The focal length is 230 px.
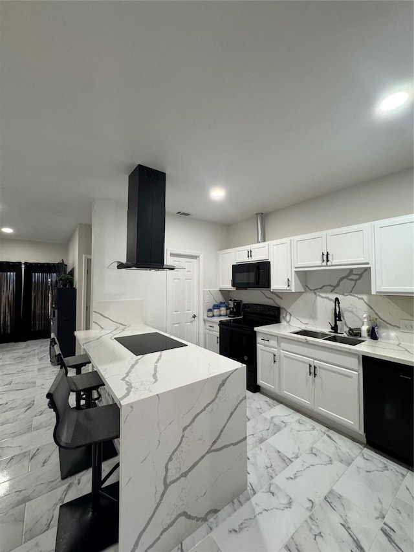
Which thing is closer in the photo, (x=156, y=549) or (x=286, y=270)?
(x=156, y=549)

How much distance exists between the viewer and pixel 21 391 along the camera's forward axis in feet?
10.6

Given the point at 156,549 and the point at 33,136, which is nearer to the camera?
the point at 156,549

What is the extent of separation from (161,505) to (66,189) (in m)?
3.23

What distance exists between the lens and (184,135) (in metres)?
1.83

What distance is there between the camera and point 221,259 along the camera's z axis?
14.0 feet

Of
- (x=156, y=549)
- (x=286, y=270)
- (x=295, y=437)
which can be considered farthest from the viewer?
(x=286, y=270)

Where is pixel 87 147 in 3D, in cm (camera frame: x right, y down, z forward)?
(-104, -112, 198)

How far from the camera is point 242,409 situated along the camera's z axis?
1.63 m

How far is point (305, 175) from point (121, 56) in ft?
6.59

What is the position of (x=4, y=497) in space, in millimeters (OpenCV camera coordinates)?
(-1441, 1572, 1614)

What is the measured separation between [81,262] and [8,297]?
3233 mm

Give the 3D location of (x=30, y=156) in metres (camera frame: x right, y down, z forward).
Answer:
(-1.63, -1.11, 2.10)

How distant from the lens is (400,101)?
148cm

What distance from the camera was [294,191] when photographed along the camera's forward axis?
2.92 meters

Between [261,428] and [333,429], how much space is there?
0.74m

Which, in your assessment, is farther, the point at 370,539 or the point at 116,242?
the point at 116,242

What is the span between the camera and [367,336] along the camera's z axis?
97.5 inches

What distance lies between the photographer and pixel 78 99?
57.6 inches

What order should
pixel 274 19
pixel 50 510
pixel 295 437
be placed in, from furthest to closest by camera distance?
pixel 295 437 → pixel 50 510 → pixel 274 19

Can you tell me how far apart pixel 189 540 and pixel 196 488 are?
26 cm

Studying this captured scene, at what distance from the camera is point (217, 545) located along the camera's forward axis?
50.9 inches

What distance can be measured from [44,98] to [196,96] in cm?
97
